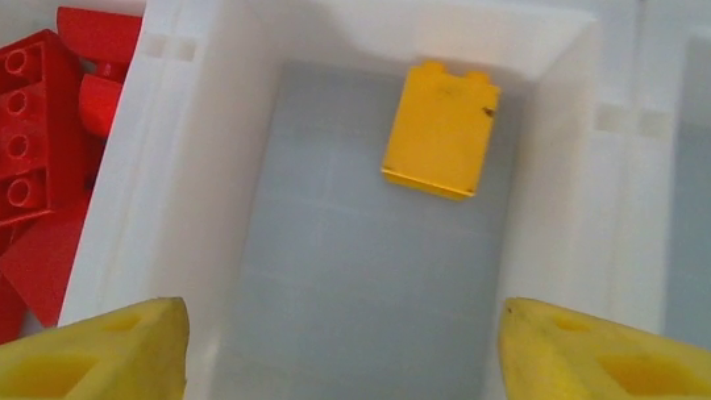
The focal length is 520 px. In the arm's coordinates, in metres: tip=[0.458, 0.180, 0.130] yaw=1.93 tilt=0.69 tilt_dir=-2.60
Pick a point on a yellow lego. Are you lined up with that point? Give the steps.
Yellow lego: at (440, 133)
Going straight down, the gripper lands at: (383, 282)
Offset right in the image ≈ 0.021 m
Offset up in the image ≈ 0.051 m
Image right, in the arm's axes = (cos(yaw), sin(yaw)) = (cos(1.93), sin(1.93)) = (-0.352, 0.936)
Image up, in the arm's axes = (-sin(yaw), cos(yaw)) = (-0.936, -0.352)
Move = offset right × image right + offset up × image up = 0.021 × (-0.352, 0.936) + 0.051 × (-0.936, -0.352) = (-0.055, 0.002) m
New position = tip + move = (0.458, 0.180) + (-0.055, 0.002) = (0.403, 0.182) m
Distance to move = √((-0.055)² + 0.002²) = 0.055 m
Lined up (within 0.02 m)? 0.055 ≥ 0.02, so no
